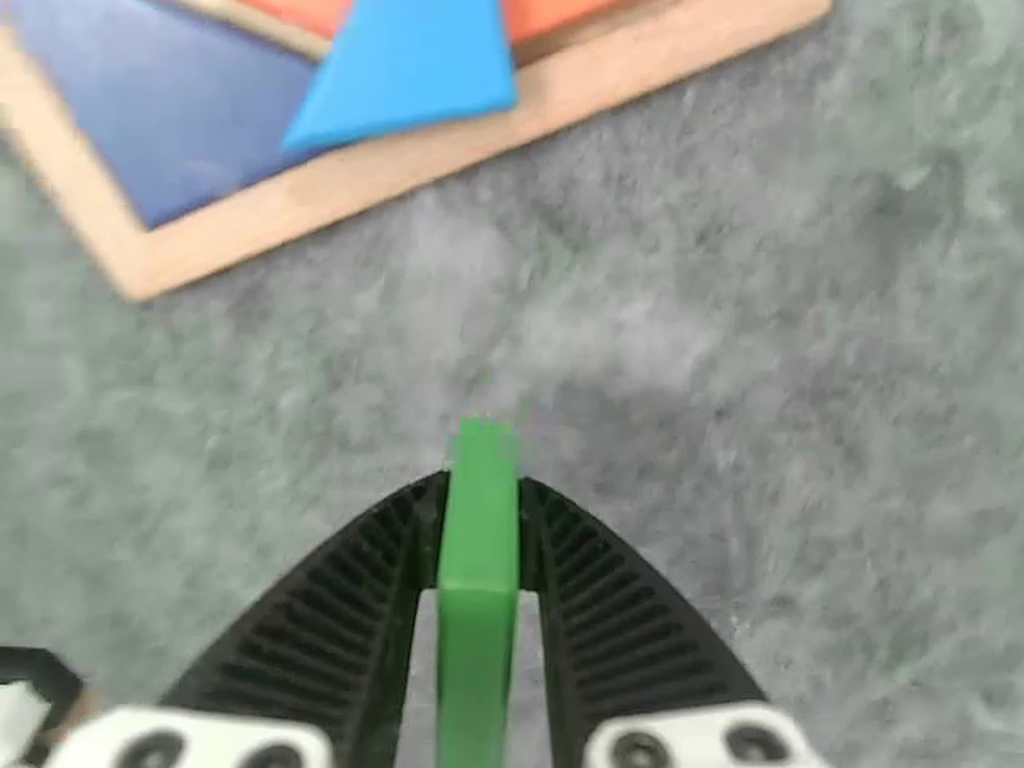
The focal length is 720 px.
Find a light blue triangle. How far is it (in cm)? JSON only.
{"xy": [410, 74], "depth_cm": 9.8}
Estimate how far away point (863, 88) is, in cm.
11.7
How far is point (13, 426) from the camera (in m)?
0.14
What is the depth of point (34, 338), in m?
0.13
